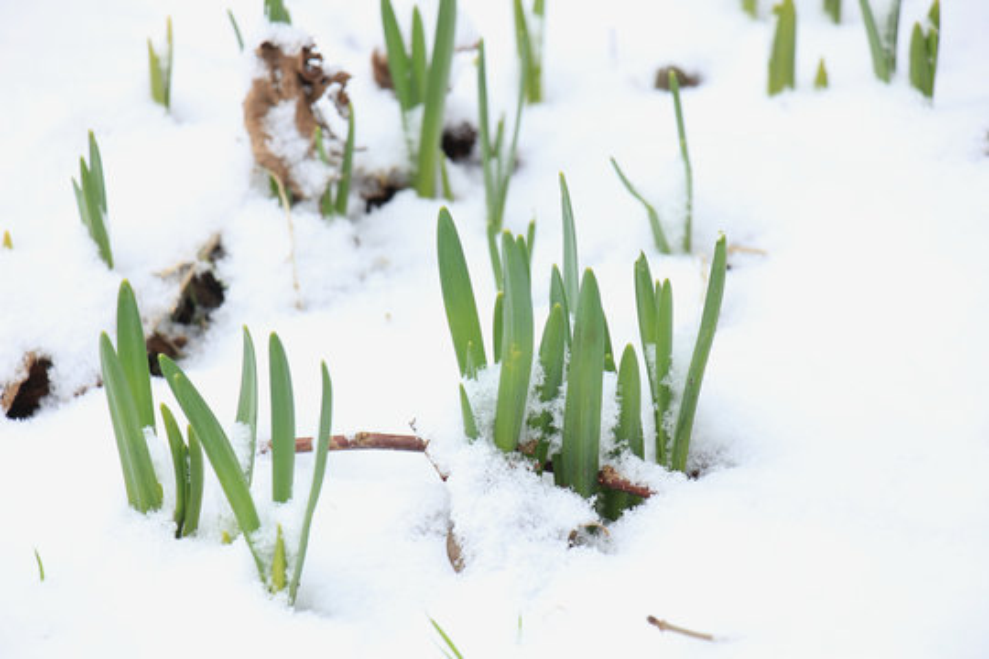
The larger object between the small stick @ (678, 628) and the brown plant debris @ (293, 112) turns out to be the brown plant debris.
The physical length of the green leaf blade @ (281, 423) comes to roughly 0.066 m.
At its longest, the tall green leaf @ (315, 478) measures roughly 0.092 m.
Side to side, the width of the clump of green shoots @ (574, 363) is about 0.124 m.
